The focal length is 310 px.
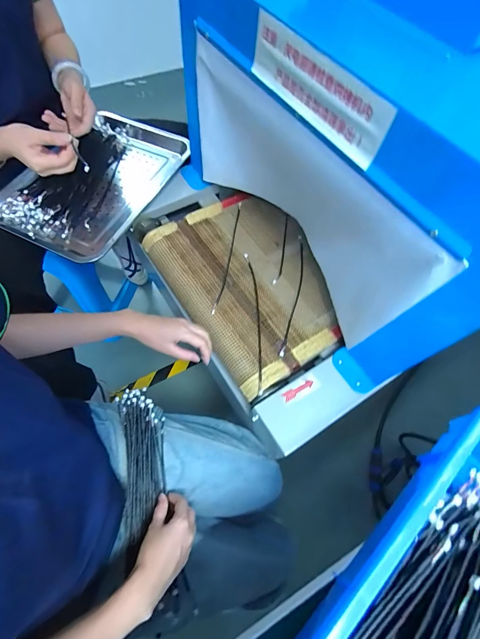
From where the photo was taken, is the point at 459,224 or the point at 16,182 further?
the point at 16,182

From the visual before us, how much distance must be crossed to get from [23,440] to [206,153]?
0.61 m

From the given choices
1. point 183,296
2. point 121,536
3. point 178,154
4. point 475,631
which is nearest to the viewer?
point 475,631

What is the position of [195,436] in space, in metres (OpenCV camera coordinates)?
(-0.077, 0.205, 0.528)

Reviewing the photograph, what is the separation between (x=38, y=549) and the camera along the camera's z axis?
0.27 metres

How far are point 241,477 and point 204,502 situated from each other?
0.07m

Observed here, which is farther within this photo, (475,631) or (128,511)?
(128,511)

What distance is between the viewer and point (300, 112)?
1.248 ft

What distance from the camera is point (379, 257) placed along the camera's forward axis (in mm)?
405

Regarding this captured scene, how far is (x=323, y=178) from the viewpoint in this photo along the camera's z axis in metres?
0.44

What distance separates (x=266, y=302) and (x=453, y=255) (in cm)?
31.6

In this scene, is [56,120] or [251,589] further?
[56,120]

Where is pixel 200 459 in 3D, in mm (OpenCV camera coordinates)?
(-64, 231, 496)

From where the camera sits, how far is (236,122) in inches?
20.95

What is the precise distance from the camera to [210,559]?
0.47m

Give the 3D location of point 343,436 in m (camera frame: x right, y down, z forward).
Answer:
(0.361, 0.412, 1.075)

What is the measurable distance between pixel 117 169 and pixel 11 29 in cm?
27.0

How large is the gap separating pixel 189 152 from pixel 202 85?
6.71 inches

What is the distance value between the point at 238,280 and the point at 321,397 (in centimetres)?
25.9

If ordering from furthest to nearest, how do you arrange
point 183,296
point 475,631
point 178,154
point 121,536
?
point 178,154 > point 183,296 > point 121,536 > point 475,631

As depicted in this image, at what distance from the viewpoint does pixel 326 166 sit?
40.0cm

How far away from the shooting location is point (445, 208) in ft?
0.97

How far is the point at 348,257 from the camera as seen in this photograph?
1.636 ft
